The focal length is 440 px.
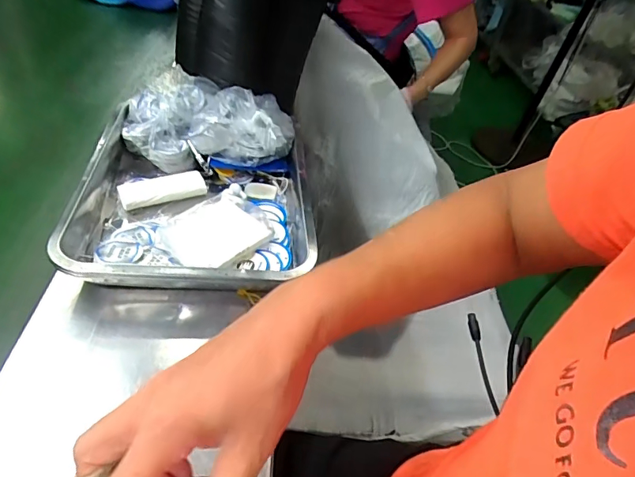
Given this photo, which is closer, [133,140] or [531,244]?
[531,244]

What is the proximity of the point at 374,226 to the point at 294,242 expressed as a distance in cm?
49.7

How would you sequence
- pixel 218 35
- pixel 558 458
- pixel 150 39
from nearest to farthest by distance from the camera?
pixel 558 458 < pixel 218 35 < pixel 150 39

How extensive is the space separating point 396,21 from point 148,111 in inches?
28.54

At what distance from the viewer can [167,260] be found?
491 millimetres

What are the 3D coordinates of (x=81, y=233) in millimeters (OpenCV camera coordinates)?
(-275, -6, 517)

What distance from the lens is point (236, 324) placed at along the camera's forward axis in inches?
8.76

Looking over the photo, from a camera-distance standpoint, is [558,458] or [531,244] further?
[531,244]

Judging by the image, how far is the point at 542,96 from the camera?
7.806 feet

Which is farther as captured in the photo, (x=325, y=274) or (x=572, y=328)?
(x=325, y=274)

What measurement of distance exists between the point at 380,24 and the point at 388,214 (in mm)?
484

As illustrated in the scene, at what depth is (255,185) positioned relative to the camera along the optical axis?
24.65 inches

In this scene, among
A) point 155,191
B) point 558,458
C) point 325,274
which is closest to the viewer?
point 558,458

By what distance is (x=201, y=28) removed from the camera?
2.172 ft

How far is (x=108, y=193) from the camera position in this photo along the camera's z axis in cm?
57.0

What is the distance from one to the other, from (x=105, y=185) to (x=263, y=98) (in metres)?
0.250

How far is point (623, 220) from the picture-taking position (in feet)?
0.709

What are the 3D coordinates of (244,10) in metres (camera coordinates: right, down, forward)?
(-0.112, -0.349, 0.679)

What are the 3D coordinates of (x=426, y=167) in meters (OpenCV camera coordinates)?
(0.244, -0.158, 0.991)

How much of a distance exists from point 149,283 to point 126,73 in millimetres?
632

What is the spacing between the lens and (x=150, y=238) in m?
0.513

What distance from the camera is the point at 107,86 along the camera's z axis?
87.0 centimetres

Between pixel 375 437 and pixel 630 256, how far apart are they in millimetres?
896
